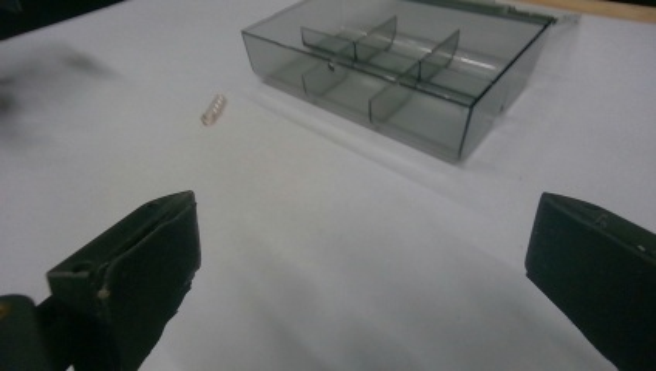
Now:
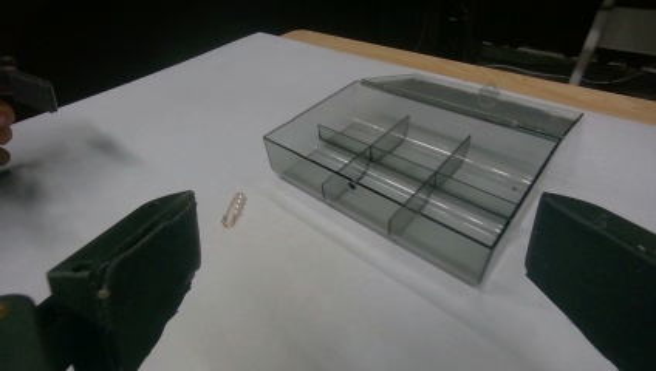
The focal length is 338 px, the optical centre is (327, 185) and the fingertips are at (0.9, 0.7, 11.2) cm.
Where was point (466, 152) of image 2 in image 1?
[455, 49]
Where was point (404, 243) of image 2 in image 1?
[387, 131]
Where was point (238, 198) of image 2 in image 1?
[218, 99]
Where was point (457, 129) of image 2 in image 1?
[445, 28]
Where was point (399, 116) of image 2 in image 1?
[387, 16]
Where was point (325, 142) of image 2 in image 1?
[310, 48]
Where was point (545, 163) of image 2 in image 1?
[529, 43]
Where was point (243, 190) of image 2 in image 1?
[224, 93]
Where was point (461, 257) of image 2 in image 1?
[444, 139]
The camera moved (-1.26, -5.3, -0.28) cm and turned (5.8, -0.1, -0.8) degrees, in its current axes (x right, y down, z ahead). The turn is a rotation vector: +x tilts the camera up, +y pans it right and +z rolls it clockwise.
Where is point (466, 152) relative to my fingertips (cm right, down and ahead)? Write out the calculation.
In image 1: (455, 49)
Lens distortion: small
With the camera's turn undone = (455, 49) rotated by (-5.8, 0.1, 0.8) degrees = (453, 89)
Disparity in y = 89 - 152 = -63 px
Pixels from centre = 89 - 185 = -96 px
Depth = (focal length * move down - pixels from centre * move ahead) / disparity = (338 * (-5.3) - (-96) * (-0.28)) / (-63) = (-1791.4 - 26.88) / (-63) = -1818.28 / (-63) = 28.9 cm
Right of the camera = (x - centre x) * depth / focal length = (466 - 327) * 28.9 / 338 = 11.9 cm
Down from the camera = (y - centre y) * depth / focal length = (152 - 185) * 28.9 / 338 = -2.8 cm
Offset = (right, down, depth) - fingertips = (11.9, -2.8, 28.9) - (0.9, 0.7, 11.2) = (11.0, -3.5, 17.7) cm
Between the fingers? no
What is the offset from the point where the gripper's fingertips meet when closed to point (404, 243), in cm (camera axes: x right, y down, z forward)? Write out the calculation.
In image 1: (387, 131)
Lens distortion: small
With the camera's turn undone = (387, 131) rotated by (-5.8, 0.1, 0.8) degrees = (387, 166)
Disparity in y = 166 - 243 = -77 px
Pixels from centre = 166 - 185 = -19 px
Depth = (focal length * move down - pixels from centre * move ahead) / disparity = (338 * (-5.3) - (-19) * (-0.28)) / (-77) = (-1791.4 - 5.32) / (-77) = -1796.72 / (-77) = 23.3 cm
Right of the camera = (x - centre x) * depth / focal length = (404 - 327) * 23.3 / 338 = 5.3 cm
Down from the camera = (y - centre y) * depth / focal length = (243 - 185) * 23.3 / 338 = 4.0 cm
Offset = (right, down, depth) - fingertips = (5.3, 4.0, 23.3) - (0.9, 0.7, 11.2) = (4.4, 3.3, 12.1) cm
Between the fingers? no
